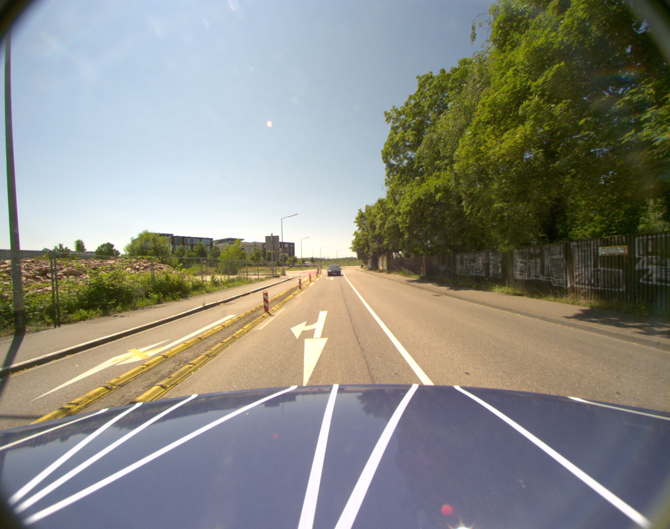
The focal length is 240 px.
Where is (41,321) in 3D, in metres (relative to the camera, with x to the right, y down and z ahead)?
(-7.91, 1.45, 6.31)

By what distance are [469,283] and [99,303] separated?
16485mm

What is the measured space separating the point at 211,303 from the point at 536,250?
45.0 ft

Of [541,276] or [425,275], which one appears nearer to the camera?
[541,276]

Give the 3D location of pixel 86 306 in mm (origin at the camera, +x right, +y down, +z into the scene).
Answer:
(-8038, 1260, 7582)

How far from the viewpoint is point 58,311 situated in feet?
22.4

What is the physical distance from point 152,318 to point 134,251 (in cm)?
4954

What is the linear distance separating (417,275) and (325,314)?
16602mm

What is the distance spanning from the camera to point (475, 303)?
8.68 metres

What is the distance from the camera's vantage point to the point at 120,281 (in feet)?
30.7

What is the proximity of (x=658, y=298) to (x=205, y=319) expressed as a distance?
1265 centimetres

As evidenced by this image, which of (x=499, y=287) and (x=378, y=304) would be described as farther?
(x=499, y=287)

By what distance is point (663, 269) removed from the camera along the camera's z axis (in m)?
5.67

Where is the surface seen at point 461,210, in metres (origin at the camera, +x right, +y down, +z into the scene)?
(6.57, -2.95, 12.37)

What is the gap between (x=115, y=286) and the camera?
8633 mm

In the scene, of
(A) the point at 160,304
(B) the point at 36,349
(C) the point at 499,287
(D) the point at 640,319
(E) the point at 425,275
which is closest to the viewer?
(B) the point at 36,349

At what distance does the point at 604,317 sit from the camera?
6.21m

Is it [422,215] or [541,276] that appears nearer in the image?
[541,276]

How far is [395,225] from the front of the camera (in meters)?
17.0

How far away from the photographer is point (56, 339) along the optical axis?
5625mm

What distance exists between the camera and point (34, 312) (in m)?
6.31

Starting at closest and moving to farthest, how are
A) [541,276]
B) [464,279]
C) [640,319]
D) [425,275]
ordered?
[640,319], [541,276], [464,279], [425,275]

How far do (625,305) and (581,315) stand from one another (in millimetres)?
1096
